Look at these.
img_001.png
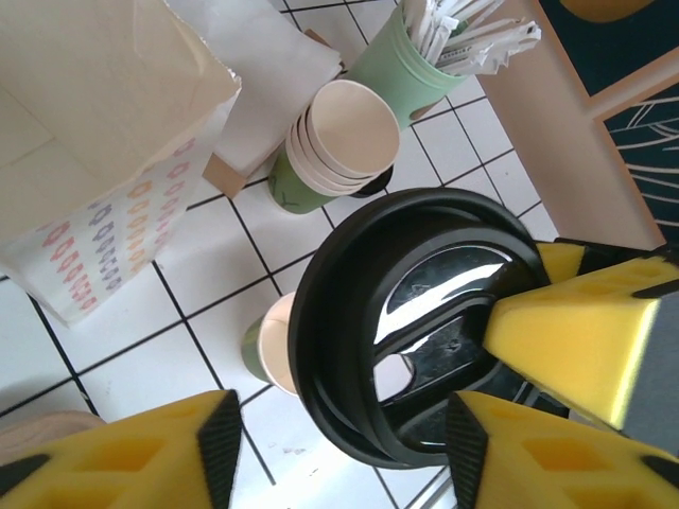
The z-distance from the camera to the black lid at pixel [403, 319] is 111 mm.
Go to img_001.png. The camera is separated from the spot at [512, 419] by 76 mm.
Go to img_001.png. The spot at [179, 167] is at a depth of 212 mm.
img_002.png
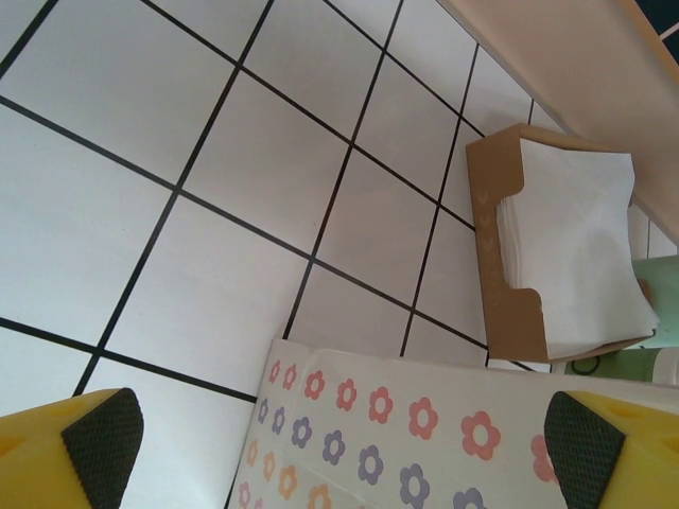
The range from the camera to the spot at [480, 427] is 128 mm.
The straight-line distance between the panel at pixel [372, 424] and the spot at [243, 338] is 121 mm.
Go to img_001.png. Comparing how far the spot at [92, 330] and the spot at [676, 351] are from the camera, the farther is the spot at [92, 330].
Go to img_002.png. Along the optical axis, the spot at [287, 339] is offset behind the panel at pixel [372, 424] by 112 mm.
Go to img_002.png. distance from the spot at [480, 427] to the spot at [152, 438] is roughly 181 mm
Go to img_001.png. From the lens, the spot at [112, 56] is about 233 mm away.
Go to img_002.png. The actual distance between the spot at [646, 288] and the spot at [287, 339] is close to 426 mm.
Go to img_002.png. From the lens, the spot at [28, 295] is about 205 mm away.
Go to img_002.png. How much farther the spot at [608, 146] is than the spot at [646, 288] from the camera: 99 mm.
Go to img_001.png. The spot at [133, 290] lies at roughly 390 mm from the camera.
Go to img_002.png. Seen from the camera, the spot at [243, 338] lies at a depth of 262 mm.
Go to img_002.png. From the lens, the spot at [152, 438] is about 227 mm away.
